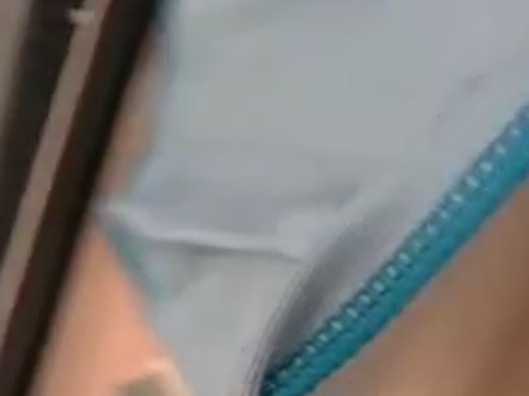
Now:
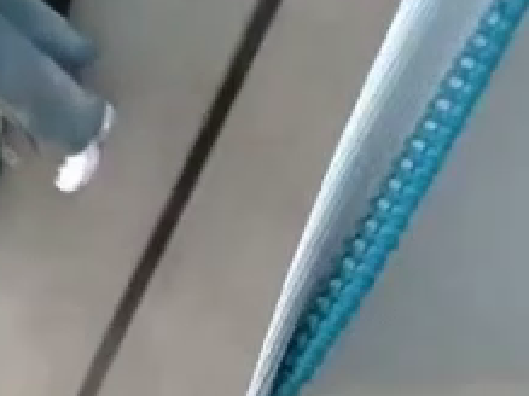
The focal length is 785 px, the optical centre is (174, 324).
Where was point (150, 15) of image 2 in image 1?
out of view
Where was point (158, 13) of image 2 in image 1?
out of view
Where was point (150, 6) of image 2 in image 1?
out of view
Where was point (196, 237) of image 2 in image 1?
out of view
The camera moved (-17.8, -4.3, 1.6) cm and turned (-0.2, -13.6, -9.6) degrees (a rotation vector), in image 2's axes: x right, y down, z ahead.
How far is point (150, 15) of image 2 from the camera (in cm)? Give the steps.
In image 1: out of view, so can't triangulate
Depth by eye ~ 215.1 cm
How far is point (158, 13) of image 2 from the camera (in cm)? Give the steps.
In image 1: out of view, so can't triangulate
Depth by eye ~ 212.3 cm
